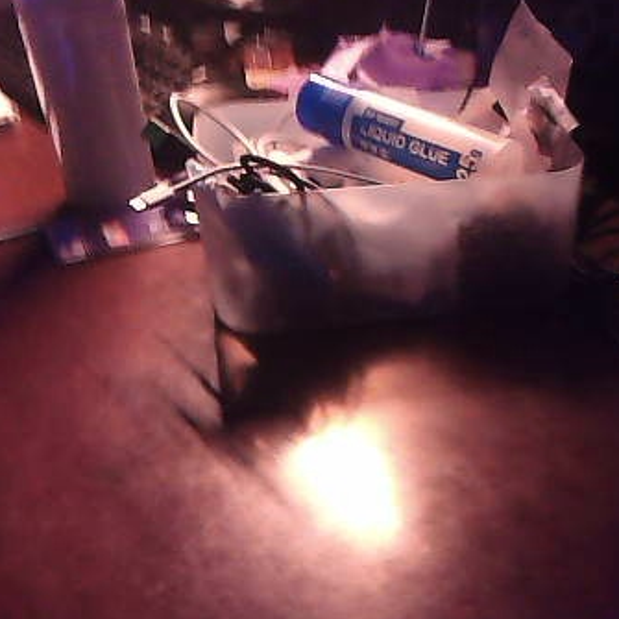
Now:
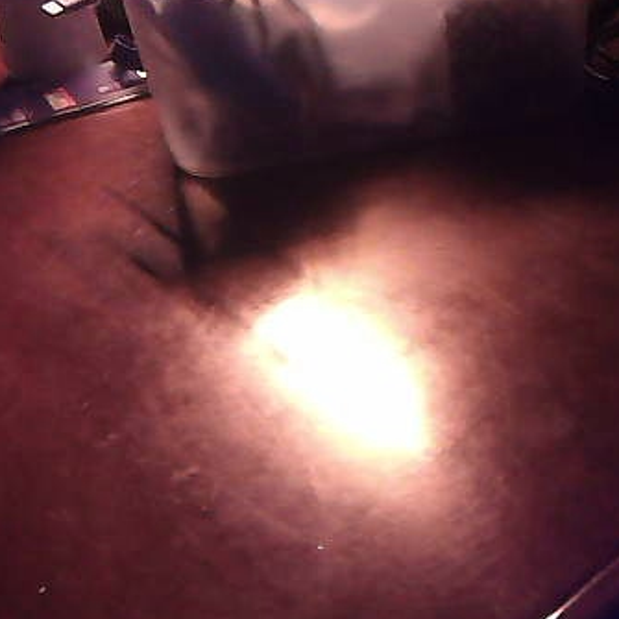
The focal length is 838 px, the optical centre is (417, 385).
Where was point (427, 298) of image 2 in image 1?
[425, 477]
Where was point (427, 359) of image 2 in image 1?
[421, 538]
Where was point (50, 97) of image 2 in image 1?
[107, 230]
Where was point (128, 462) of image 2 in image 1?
[173, 613]
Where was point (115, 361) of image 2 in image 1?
[162, 512]
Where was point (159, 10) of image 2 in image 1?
[223, 205]
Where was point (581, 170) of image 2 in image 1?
[561, 365]
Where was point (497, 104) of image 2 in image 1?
[496, 294]
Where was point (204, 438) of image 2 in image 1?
[236, 597]
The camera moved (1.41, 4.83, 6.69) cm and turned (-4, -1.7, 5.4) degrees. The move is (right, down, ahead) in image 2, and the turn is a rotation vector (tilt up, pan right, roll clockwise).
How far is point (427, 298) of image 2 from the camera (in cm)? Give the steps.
Same point in image 1: (425, 477)
Lens distortion: small
Corrected for the turn = (425, 477) rotated by (4, 1.7, -5.4) degrees = (456, 416)
Shift in y = 416 − 298 = 118 px
Pixels from centre = 416 − 385 = 31 px
Depth = (focal length × move down − pixels from centre × move ahead) / shift = (838 × 4.83 − 31 × 6.69) / 118 = (4047.54 − 207.39) / 118 = 3840.15 / 118 = 32.5 cm
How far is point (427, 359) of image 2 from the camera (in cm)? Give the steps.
Same point in image 1: (421, 538)
Lens distortion: small
Corrected for the turn = (421, 538) rotated by (4, 1.7, -5.4) degrees = (457, 476)
Shift in y = 476 − 359 = 117 px
Pixels from centre = 476 − 385 = 91 px
Depth = (focal length × move down − pixels from centre × move ahead) / shift = (838 × 4.83 − 91 × 6.69) / 117 = (4047.54 − 608.79) / 117 = 3438.75 / 117 = 29.4 cm
